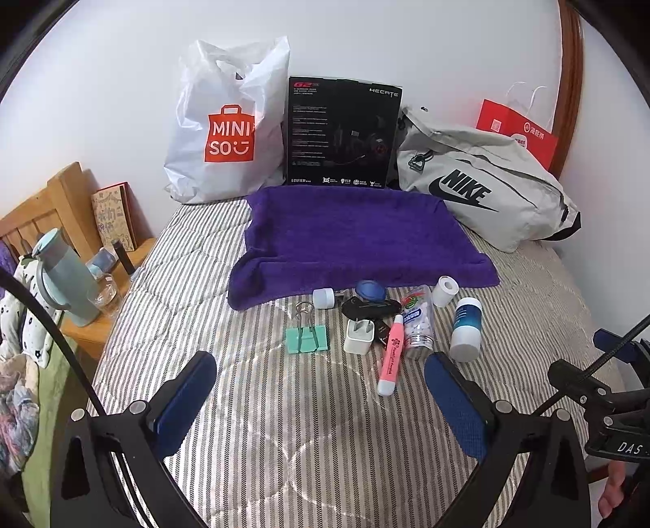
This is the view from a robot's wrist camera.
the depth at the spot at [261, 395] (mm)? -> ~213 mm
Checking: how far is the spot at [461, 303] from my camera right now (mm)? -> ~274 mm
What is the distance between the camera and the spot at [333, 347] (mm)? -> ~257 mm
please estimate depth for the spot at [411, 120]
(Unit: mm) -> ~381 mm
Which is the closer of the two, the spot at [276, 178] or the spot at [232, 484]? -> the spot at [232, 484]
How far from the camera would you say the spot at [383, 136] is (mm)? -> ~416 mm
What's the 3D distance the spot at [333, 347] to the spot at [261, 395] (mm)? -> ~90 mm
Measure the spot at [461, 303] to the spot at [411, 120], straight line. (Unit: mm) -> ~353 mm
